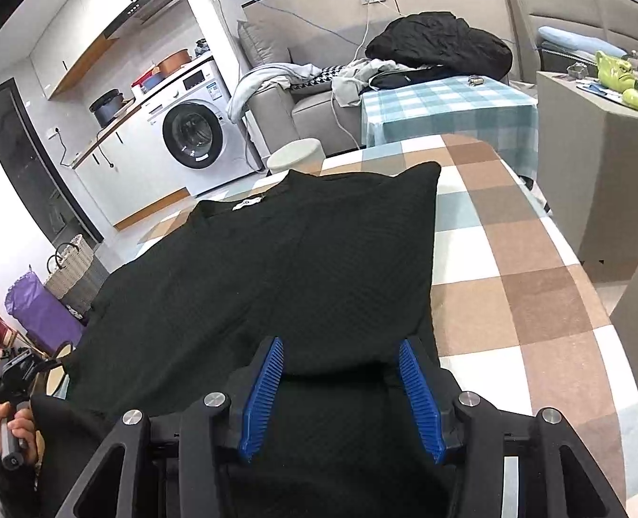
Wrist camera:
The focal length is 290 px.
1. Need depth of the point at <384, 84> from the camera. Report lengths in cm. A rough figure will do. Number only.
131
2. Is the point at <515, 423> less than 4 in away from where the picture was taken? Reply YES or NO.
YES
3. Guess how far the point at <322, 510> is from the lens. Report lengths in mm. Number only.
128
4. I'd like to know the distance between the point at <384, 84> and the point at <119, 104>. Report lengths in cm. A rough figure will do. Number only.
242
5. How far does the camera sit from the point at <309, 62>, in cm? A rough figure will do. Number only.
205
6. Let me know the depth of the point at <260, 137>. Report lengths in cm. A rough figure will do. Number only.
191
